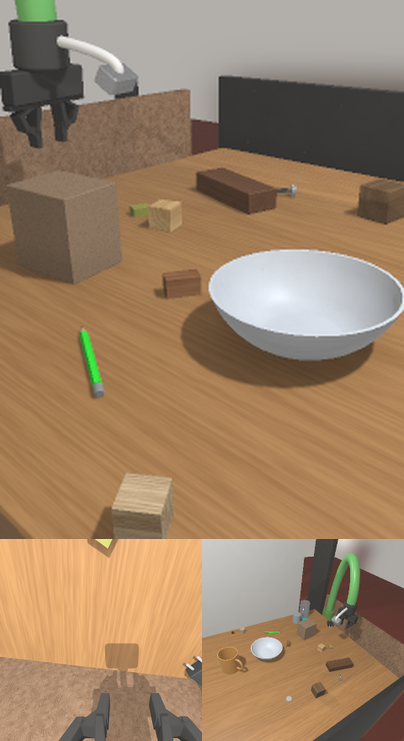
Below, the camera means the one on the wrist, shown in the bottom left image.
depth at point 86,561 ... 15 cm
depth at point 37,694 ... 31 cm
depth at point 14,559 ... 16 cm
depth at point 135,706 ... 30 cm
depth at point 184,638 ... 19 cm
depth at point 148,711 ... 29 cm
